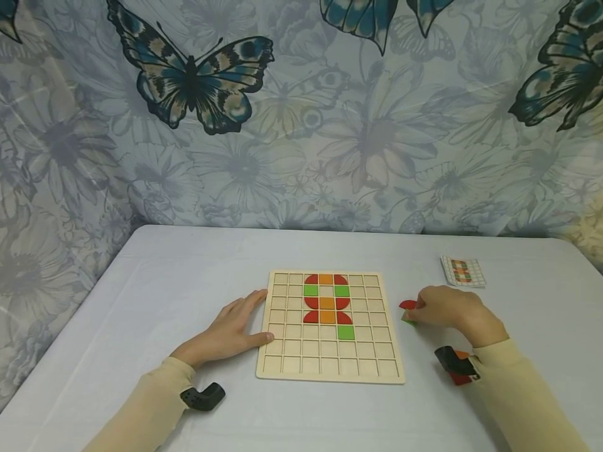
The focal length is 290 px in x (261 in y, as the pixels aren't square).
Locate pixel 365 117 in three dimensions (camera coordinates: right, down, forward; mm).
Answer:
(108, -202, 496)

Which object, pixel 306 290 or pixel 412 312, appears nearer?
pixel 412 312

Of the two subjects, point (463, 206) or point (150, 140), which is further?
point (463, 206)

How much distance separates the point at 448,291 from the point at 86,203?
0.681 metres

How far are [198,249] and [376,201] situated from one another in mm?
411

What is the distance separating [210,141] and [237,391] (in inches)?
18.12

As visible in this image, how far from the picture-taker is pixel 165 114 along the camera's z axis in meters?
0.493

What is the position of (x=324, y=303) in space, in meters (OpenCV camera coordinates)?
(0.041, 0.159, 0.539)

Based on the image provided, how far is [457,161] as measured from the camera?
0.537 metres

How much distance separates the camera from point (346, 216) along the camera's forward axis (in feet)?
2.250

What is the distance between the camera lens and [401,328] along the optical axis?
1.650 feet

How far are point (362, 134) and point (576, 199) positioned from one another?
0.494 metres

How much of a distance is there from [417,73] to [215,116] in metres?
0.330

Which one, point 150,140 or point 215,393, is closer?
point 215,393

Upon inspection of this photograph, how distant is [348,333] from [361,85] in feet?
1.478

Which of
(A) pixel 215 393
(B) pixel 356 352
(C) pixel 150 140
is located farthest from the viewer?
(C) pixel 150 140

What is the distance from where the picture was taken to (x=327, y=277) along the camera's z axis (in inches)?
22.93

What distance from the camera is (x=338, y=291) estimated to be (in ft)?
1.829

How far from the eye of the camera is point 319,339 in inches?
19.19

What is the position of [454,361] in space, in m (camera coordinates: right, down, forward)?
(0.211, 0.208, 0.410)

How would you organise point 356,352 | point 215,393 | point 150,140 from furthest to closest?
point 150,140
point 356,352
point 215,393

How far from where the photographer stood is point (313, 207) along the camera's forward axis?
2.263 ft

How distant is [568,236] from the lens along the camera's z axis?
66.3 cm
